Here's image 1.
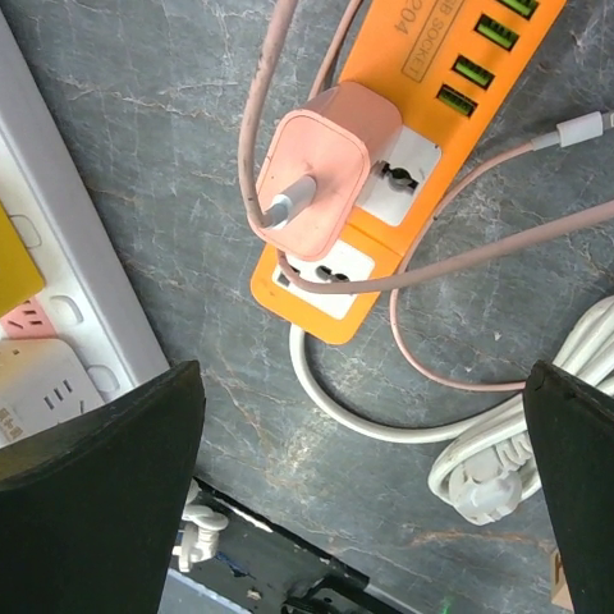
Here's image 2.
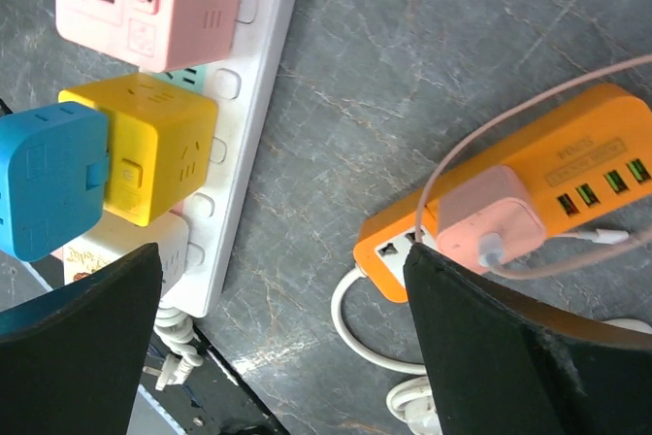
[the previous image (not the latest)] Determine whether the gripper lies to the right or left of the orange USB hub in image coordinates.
left
